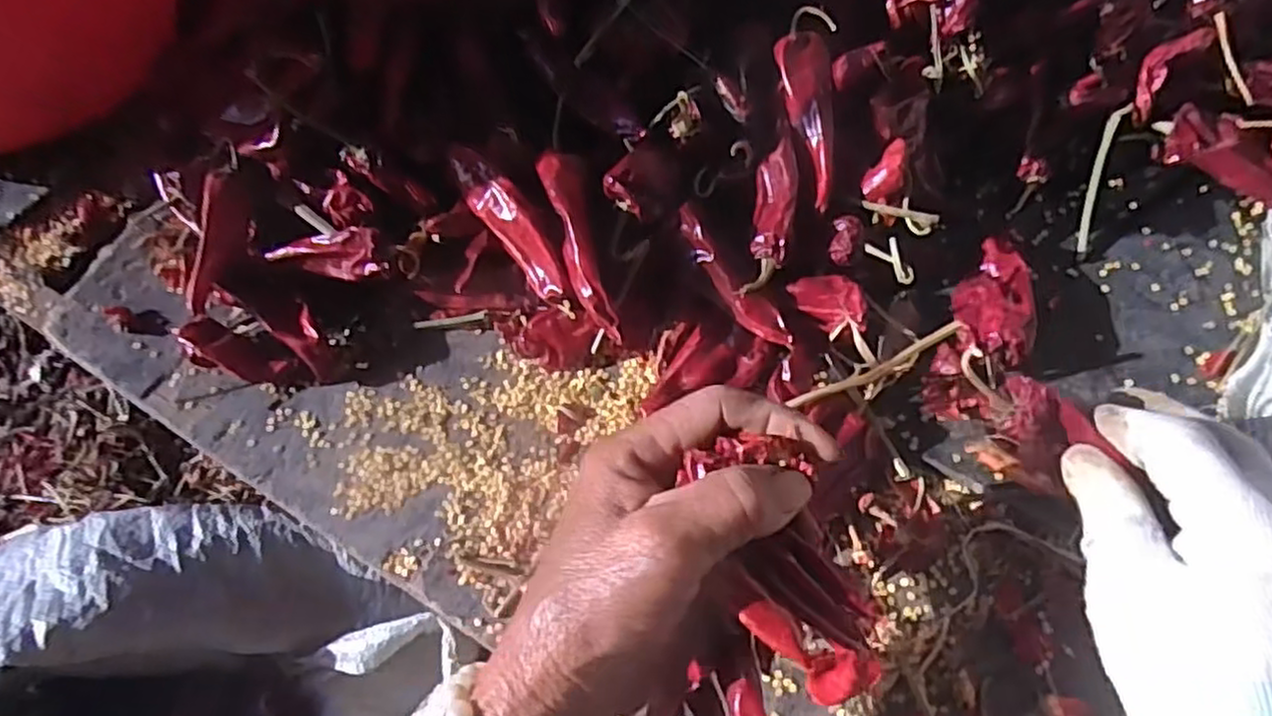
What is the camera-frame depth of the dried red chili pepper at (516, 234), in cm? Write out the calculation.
Edge pixels: (454, 146), (569, 296)
Actual span parallel to the image plane ≈ 9.8 cm
Apparent span = sqrt((569 - 454)^2 + (296 - 146)^2) = 189 px
Focal length ≈ 720 px
Depth = focal length * actual span / apparent span = 720 * 9.8 / 189 = 37.3 cm
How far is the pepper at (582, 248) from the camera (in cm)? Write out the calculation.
Edge pixels: (556, 151), (614, 343)
Actual span parallel to the image plane ≈ 10.0 cm
Apparent span = sqrt((614 - 556)^2 + (343 - 151)^2) = 201 px
Depth = focal length * actual span / apparent span = 720 * 10.0 / 201 = 35.8 cm
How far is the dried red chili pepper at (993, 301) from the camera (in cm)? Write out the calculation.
Edge pixels: (1005, 239), (1005, 365)
Actual span parallel to the image plane ≈ 6.7 cm
Apparent span = 365 - 239 = 126 px
Depth = focal length * actual span / apparent span = 720 * 6.7 / 126 = 38.3 cm
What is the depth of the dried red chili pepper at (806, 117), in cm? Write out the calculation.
Edge pixels: (813, 6), (816, 210)
Actual span parallel to the image plane ≈ 10.9 cm
Apparent span = sqrt((816 - 813)^2 + (210 - 6)^2) = 204 px
Depth = focal length * actual span / apparent span = 720 * 10.9 / 204 = 38.5 cm
